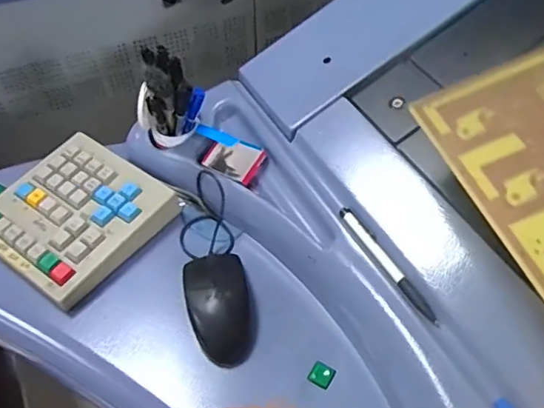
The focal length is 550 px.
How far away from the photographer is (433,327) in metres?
0.435

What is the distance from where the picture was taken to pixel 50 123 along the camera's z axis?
1089mm

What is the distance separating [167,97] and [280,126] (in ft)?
0.402

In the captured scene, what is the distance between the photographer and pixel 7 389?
84.4 centimetres

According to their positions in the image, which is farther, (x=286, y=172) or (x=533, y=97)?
(x=286, y=172)

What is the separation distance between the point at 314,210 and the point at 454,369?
19.7cm

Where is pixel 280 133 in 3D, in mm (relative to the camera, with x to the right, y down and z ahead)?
(9, -76, 594)

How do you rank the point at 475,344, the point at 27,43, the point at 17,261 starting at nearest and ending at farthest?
the point at 475,344 < the point at 17,261 < the point at 27,43

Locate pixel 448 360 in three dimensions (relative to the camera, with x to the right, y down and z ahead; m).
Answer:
(0.140, 0.124, 0.420)

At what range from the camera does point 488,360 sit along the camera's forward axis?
40.1 centimetres

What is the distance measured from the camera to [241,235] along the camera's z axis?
58.8cm

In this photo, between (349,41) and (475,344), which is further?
(349,41)

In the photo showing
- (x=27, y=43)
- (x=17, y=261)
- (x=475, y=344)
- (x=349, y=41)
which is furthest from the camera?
(x=27, y=43)

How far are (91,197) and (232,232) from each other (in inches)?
6.02

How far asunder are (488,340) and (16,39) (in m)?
0.920

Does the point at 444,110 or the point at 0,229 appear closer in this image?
the point at 444,110

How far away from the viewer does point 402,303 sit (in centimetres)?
45.5

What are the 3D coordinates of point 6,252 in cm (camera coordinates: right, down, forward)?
(-26.5, 4.9, 55.8)

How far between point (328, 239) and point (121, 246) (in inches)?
8.26

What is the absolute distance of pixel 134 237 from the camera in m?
0.564

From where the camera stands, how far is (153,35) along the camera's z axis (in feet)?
3.495

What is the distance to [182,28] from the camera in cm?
108.1

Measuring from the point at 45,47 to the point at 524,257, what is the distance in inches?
35.97
